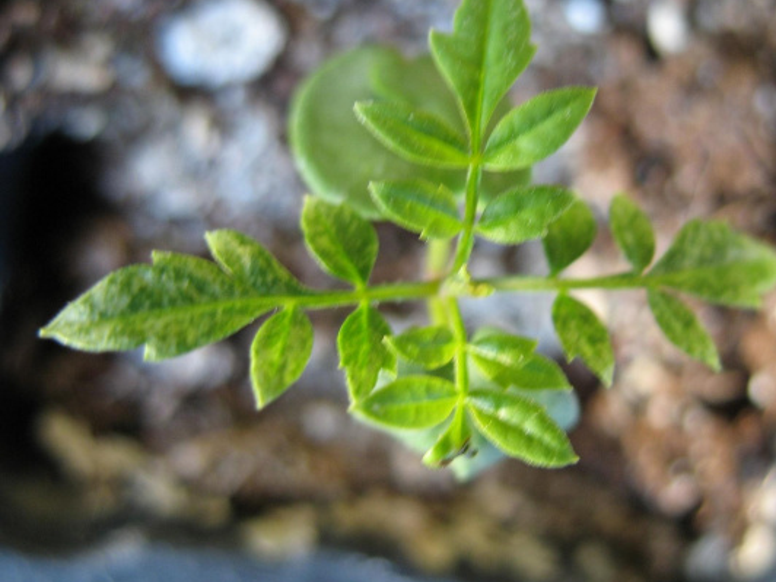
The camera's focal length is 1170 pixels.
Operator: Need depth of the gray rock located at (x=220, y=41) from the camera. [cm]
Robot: From the viewpoint of this photo, the gray rock located at (x=220, y=41) is 11.4 cm away.
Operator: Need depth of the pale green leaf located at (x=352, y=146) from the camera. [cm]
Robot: From the viewpoint of this photo, the pale green leaf located at (x=352, y=146) is 9.9 cm away.
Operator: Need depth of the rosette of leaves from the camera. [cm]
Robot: From the viewpoint of this photo, the rosette of leaves is 8.1 cm away.
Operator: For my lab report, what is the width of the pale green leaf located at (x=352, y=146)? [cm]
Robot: Side to side, the width of the pale green leaf located at (x=352, y=146) is about 1.4 cm.
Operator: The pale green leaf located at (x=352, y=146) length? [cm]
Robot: In the real world, the longest dimension of the pale green leaf located at (x=352, y=146) is about 2.1 cm.
